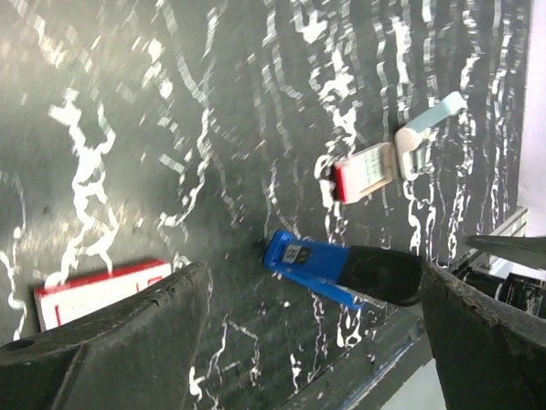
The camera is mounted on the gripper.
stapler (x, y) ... (314, 262)
